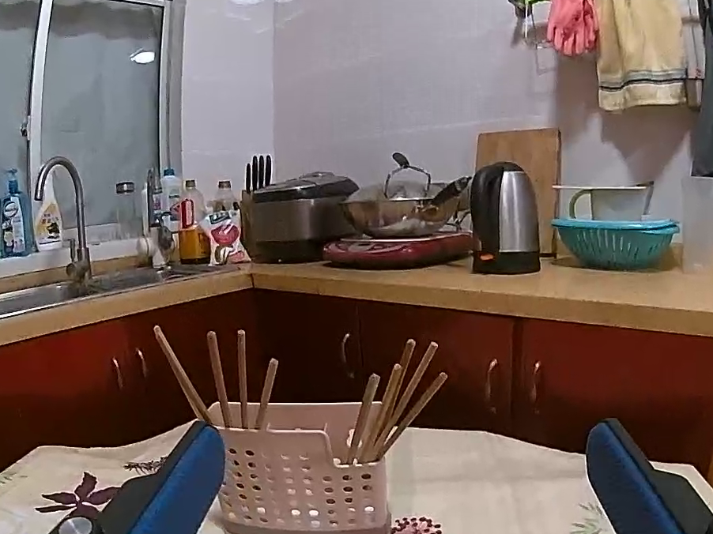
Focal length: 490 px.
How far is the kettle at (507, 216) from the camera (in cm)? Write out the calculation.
Actual size: about 14.1 cm
Edge pixels: (471, 218), (537, 216)
Apparent size = sqrt((537 - 471)^2 + (218 - 216)^2) = 66 px
Distance = focal length * actual size / apparent size = 490 * 14.1 / 66 = 104.7 cm
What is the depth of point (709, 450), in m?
0.65
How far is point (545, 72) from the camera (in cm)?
123.6
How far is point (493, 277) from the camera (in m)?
0.96
